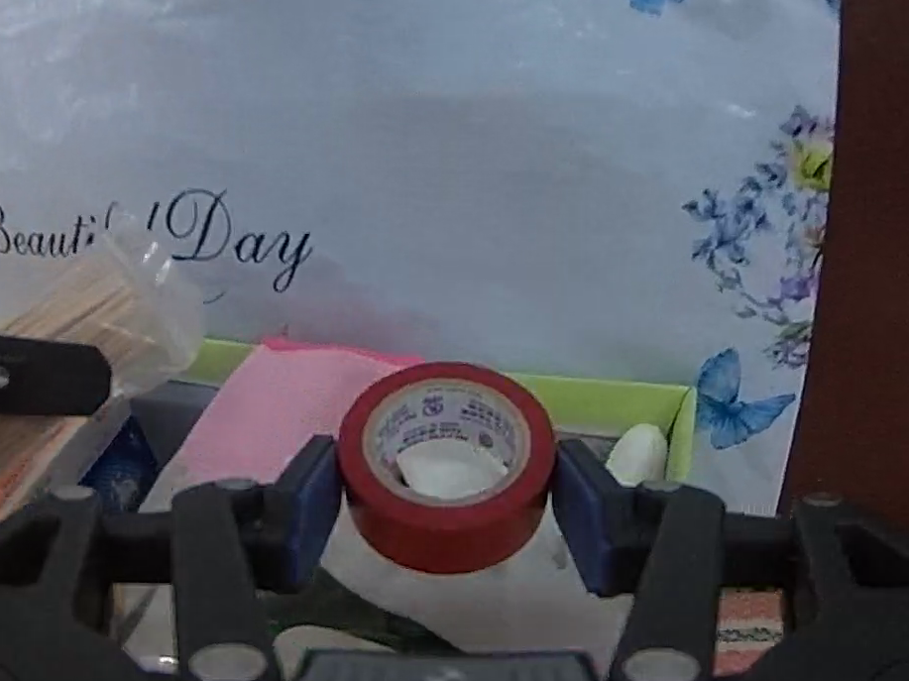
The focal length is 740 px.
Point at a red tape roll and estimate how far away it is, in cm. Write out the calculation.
Pixel: (466, 402)
Edge pixels: (340, 468), (552, 468)
Size in the image = 552 - 340 = 212 px
Physical size ~ 3.7 cm
Distance = focal length * physical size / size in the image = 740 * 3.7 / 212 = 12.9 cm
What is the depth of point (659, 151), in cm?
18.9
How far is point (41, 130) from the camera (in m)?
0.243
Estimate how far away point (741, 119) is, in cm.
18.0
